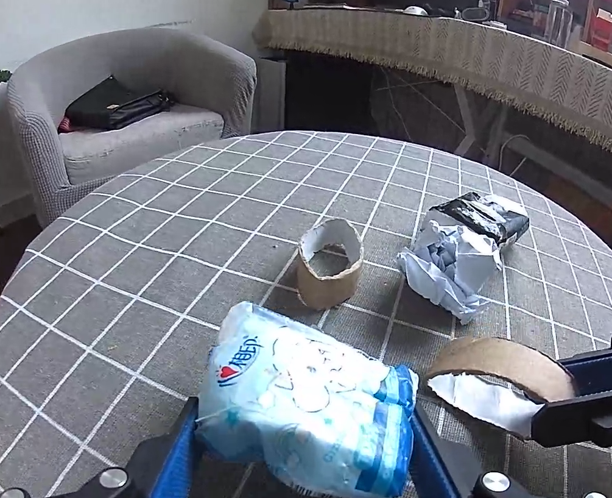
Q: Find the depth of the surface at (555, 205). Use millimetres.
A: 324 millimetres.
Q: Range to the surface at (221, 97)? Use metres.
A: 1.052 metres.
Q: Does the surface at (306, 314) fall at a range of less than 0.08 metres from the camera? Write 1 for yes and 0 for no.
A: 0
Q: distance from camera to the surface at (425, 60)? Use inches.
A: 35.9 inches.
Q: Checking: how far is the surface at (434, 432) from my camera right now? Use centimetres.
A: 9.0 centimetres.
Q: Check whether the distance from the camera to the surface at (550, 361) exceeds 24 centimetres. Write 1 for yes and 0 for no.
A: 0
